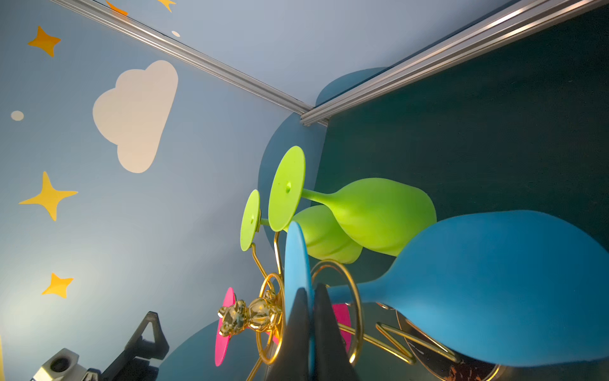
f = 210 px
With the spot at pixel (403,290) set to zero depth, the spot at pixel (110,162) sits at 18 in.
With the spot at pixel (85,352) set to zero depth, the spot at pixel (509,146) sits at -10 in.
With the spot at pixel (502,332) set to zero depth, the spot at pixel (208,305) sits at 23 in.
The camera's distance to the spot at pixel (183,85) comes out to 25 in.
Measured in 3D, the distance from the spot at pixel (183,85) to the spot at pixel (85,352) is 29 in.
